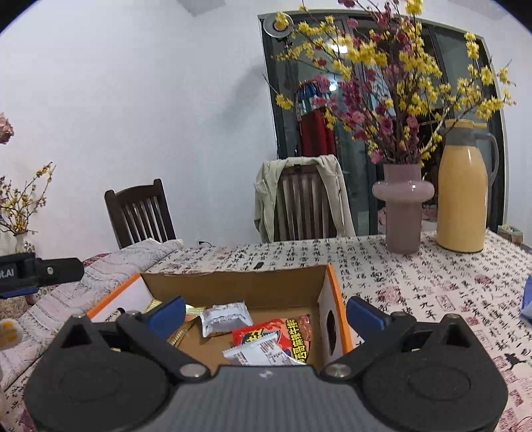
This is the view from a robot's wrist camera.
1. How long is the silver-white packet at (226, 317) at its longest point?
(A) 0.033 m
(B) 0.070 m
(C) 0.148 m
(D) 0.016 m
B
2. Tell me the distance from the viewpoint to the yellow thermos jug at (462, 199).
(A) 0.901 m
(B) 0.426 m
B
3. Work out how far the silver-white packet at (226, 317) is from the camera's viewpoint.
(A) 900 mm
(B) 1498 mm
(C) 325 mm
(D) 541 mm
C
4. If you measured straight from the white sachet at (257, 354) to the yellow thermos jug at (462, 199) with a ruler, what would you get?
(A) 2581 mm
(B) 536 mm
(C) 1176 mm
B
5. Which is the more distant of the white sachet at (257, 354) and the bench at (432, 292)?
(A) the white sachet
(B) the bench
B
